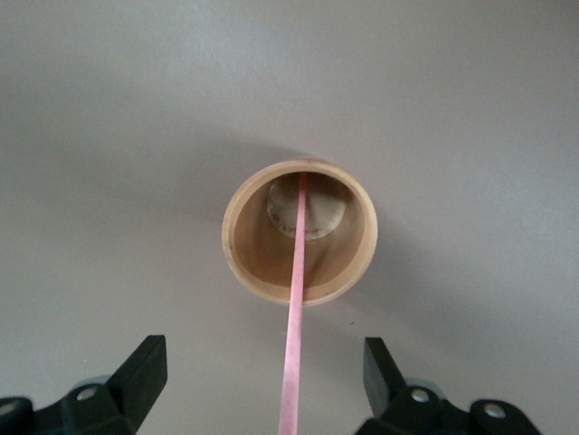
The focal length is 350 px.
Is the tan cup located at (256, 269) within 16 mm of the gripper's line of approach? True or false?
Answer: false
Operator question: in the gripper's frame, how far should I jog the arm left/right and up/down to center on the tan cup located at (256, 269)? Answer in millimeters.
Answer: 10 mm left, then 24 mm up
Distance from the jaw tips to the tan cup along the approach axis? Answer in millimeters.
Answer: 48 mm
